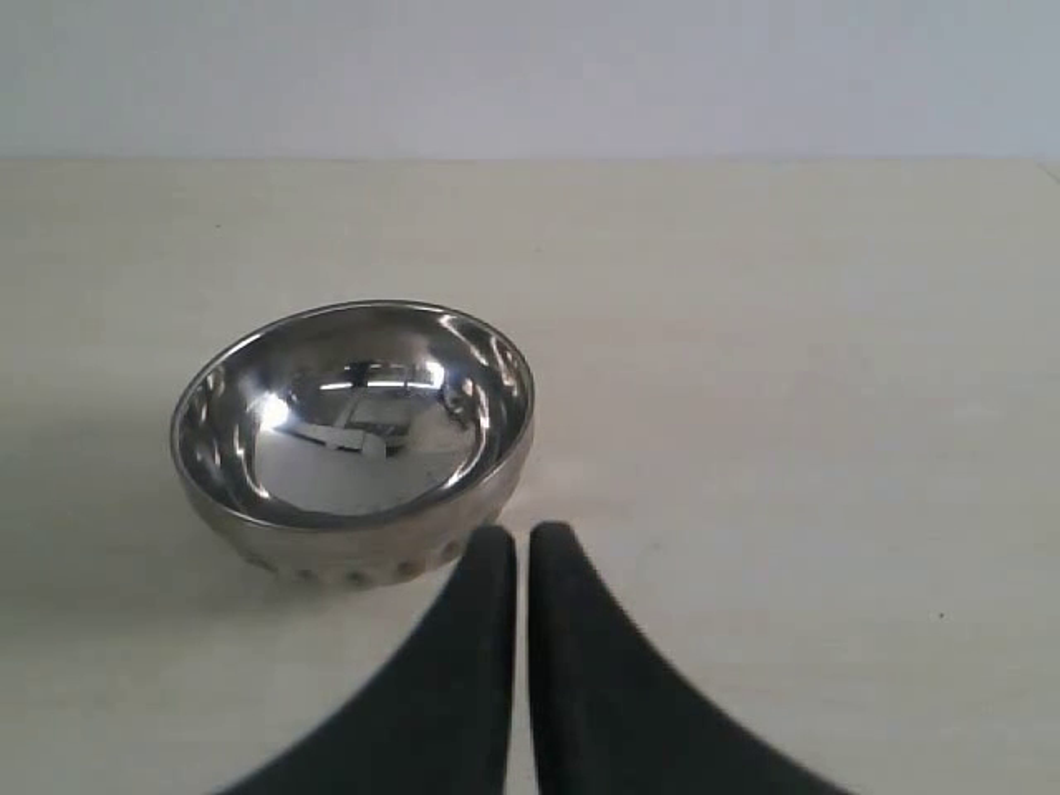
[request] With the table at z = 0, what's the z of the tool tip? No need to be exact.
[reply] 17cm
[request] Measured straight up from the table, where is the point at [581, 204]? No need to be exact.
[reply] 0cm
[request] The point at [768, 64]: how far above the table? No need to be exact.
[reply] 8cm
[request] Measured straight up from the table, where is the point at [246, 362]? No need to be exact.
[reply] 6cm
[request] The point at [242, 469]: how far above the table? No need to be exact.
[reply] 5cm
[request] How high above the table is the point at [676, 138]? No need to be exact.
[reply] 2cm
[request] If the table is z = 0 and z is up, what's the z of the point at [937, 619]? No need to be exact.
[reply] 0cm
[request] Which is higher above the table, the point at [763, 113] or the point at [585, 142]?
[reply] the point at [763, 113]
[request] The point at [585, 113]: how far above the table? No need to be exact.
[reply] 4cm
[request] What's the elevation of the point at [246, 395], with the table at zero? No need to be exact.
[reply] 6cm
